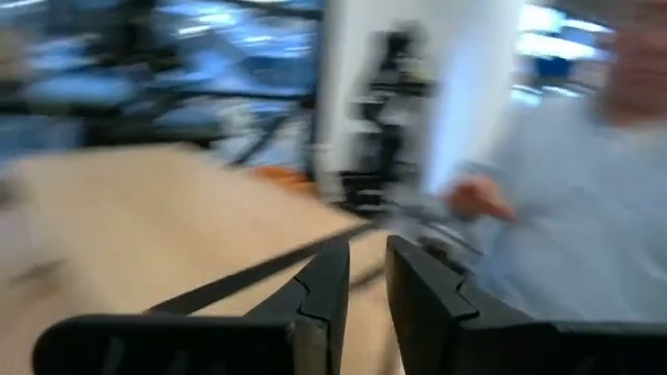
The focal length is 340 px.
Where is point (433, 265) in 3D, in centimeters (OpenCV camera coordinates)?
(2.3, 1.7, 7.9)

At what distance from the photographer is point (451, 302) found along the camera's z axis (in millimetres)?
62

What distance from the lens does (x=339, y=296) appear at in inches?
2.70

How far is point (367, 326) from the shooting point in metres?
0.38

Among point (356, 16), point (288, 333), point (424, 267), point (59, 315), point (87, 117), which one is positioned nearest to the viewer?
point (288, 333)

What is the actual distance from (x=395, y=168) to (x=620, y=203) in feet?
1.94

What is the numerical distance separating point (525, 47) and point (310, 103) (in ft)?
3.71

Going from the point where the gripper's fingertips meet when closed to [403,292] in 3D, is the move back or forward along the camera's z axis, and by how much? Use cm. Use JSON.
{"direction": "back", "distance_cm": 2.7}

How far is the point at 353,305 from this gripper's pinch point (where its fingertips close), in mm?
327

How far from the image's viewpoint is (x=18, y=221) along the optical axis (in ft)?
1.63

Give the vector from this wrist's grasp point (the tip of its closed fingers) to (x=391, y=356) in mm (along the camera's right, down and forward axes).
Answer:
(46, 149, 232)

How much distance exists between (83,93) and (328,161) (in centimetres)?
78.6

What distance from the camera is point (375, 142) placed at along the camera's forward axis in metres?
0.99

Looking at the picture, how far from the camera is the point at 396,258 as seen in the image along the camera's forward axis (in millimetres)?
87

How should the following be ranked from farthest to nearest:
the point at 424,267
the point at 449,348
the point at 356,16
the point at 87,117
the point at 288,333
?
1. the point at 356,16
2. the point at 87,117
3. the point at 424,267
4. the point at 449,348
5. the point at 288,333

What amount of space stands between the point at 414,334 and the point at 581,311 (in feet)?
1.61

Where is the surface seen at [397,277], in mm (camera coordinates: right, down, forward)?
(16, 22, 86)

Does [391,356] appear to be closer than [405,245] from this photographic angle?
No

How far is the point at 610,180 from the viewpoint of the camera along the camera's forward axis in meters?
0.43

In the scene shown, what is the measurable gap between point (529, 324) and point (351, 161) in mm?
1020

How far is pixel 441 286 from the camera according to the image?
6.8 centimetres

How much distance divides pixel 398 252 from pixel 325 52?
2.470 feet

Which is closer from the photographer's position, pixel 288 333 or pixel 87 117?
pixel 288 333

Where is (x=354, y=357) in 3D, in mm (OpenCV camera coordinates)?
(18, 165, 334)

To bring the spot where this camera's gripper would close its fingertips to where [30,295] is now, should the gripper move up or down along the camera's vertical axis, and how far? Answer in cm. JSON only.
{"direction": "down", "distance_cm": 9.3}

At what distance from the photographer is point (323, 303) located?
0.06 m

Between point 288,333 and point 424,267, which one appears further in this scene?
point 424,267
